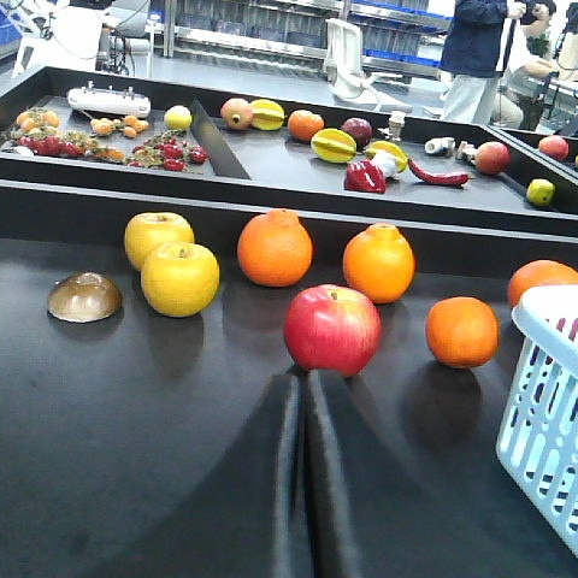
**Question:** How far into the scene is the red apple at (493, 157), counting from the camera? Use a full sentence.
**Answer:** The camera is separated from the red apple at (493, 157) by 56.7 in.

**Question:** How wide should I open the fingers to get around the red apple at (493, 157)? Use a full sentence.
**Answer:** The red apple at (493, 157) measures 3.2 in across.

